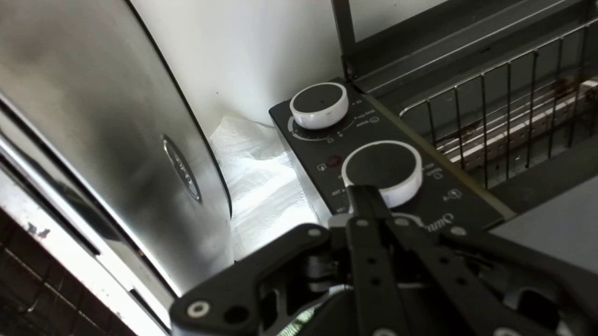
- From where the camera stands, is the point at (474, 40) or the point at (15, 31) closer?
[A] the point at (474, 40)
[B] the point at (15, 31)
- [B]
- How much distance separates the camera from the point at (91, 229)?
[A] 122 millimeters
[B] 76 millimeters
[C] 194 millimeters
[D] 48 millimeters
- [A]
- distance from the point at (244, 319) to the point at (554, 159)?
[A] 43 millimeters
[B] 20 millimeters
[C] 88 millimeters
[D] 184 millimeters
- [D]
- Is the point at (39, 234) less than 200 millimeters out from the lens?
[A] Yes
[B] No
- [A]
